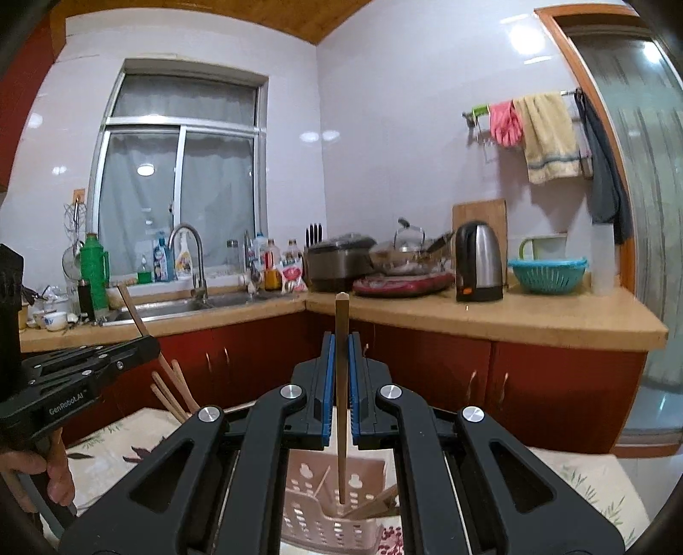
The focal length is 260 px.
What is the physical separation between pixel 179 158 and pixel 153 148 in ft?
0.846

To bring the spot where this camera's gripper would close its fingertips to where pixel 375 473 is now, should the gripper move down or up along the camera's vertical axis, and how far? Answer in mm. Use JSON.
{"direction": "down", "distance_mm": 158}

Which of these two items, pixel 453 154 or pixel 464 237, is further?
pixel 453 154

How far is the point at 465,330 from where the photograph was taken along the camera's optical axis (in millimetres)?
526

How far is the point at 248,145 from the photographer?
5.343ft

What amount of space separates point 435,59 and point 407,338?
4.544 feet

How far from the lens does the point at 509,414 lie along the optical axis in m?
0.448

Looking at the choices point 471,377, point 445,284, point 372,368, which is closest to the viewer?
point 372,368

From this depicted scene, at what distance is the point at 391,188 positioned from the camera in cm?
134.8

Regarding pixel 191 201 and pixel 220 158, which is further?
pixel 220 158

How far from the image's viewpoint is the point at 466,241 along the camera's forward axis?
652mm

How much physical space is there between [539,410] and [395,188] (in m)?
1.211

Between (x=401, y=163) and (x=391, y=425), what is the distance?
139.8 centimetres

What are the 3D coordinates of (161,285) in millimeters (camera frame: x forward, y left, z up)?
(1114, 921, -55)

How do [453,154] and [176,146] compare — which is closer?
[453,154]

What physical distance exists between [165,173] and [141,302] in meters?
0.806

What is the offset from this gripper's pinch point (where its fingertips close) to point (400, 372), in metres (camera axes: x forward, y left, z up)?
(0.557, -0.161, -0.233)

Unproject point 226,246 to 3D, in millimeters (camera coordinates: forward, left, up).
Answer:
(1507, 710, 179)

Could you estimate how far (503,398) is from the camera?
460 mm

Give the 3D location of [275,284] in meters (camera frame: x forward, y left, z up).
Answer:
(1.316, 0.343, -0.046)

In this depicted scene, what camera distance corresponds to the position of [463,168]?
1022mm

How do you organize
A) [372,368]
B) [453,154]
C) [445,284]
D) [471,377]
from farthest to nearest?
1. [453,154]
2. [445,284]
3. [471,377]
4. [372,368]

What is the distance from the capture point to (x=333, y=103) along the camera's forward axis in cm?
163.1

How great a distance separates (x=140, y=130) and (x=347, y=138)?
1371mm

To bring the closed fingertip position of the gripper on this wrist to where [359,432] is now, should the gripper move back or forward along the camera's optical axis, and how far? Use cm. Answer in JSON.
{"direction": "back", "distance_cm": 6.4}

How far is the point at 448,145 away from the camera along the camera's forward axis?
1.056 m

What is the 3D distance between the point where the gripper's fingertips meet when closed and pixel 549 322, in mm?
500
